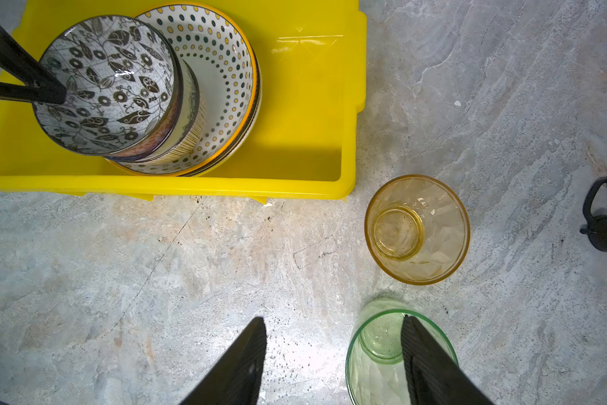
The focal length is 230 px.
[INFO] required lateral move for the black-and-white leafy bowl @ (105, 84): left
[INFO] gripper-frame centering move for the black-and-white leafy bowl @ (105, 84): 22.0 cm to the left, 8.1 cm up
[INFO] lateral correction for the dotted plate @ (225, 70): left
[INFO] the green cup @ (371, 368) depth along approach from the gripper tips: 8.4 cm
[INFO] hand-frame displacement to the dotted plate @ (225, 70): 13.3 cm to the left, 9.4 cm up, 26.6 cm forward
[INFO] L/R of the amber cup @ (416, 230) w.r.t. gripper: right
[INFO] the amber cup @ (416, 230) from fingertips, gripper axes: 10.2 cm to the right, 6.5 cm down, 16.4 cm forward
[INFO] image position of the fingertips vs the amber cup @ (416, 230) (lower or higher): lower
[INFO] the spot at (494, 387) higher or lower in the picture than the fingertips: lower
